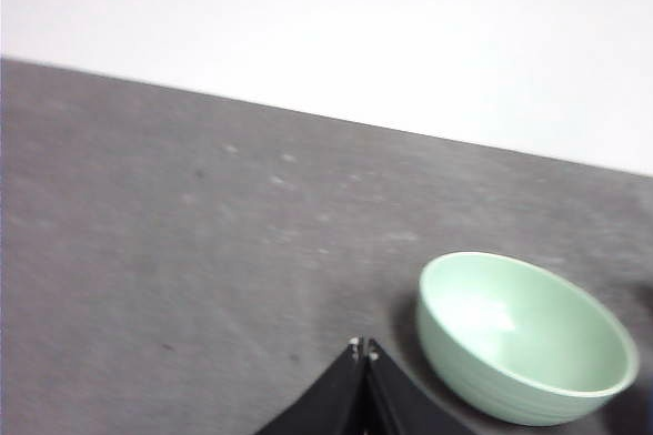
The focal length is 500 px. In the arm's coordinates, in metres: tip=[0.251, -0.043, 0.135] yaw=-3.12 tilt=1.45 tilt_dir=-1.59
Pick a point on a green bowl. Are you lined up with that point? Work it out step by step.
Green bowl: pixel (522, 335)
Where the gripper would land if it went straight down: below the picture
Gap right in the picture ≈ 0.151 m
Gap up in the picture ≈ 0.197 m
Picture right, in the arm's axes = (cos(yaw), sin(yaw)) = (cos(-3.12), sin(-3.12)) = (-1.000, -0.022)
Picture up, in the arm's axes = (-sin(yaw), cos(yaw)) = (0.022, -1.000)
Move = gap right * picture right + gap up * picture up = 0.151 * (-1.000, -0.022) + 0.197 * (0.022, -1.000) = (-0.147, -0.200) m
Target = tip + move = (0.251, -0.043) + (-0.147, -0.200) = (0.104, -0.243) m
Distance to move = sqrt((-0.147)^2 + (-0.200)^2) = 0.248 m
Lined up (within 0.02 m)? 0.248 >= 0.02, so no
